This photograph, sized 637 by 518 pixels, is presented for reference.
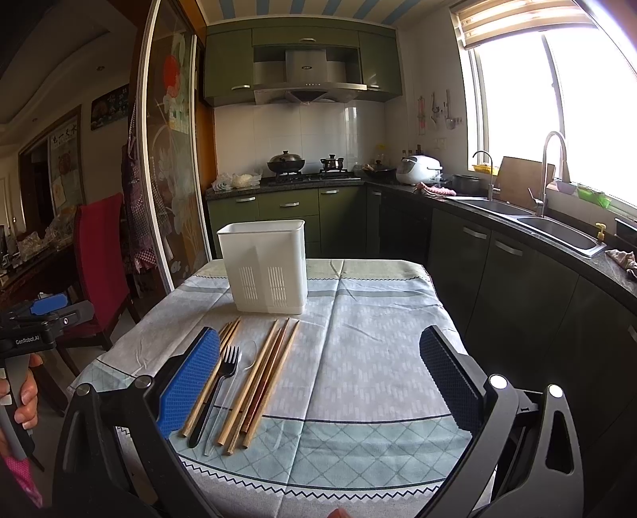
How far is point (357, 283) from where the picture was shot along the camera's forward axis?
0.532 m

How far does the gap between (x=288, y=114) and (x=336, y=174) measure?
0.804m

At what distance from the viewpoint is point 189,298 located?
0.504 m

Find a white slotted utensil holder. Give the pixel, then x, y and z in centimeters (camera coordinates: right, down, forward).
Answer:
(265, 266), at (-8.4, 0.6, 40.2)

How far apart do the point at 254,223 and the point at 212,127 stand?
2.142 metres

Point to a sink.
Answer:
(557, 231)

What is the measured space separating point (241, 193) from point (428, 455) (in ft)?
6.221

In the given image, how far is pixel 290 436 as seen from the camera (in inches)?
8.73

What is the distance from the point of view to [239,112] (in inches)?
77.75

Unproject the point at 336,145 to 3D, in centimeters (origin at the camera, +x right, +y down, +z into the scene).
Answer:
(20.3, -118.2, 226.9)

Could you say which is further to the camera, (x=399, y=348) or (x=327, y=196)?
(x=327, y=196)

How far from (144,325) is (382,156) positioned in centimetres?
245.0

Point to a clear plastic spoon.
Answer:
(234, 392)

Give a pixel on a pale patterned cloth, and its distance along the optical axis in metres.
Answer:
(370, 351), 0.342 metres

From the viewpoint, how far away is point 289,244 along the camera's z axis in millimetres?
379

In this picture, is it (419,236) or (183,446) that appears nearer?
(183,446)

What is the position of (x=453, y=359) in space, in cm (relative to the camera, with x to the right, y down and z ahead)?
(5.3, 3.7, 7.9)

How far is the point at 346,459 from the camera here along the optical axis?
191 millimetres

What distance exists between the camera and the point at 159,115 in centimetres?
87.8

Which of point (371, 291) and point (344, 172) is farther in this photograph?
point (344, 172)

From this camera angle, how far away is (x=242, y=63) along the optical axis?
4.825ft
